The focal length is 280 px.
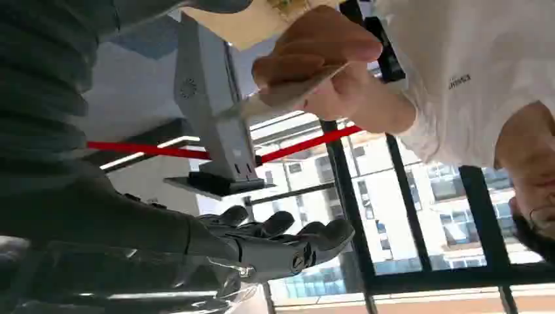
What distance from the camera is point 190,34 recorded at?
114.8 cm

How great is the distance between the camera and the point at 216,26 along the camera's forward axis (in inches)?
20.85

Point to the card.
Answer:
(292,95)

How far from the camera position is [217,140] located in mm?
1078

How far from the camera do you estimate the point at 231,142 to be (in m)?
1.131

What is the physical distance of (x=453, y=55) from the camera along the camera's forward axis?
633 millimetres

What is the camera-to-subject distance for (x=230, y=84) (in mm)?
1317
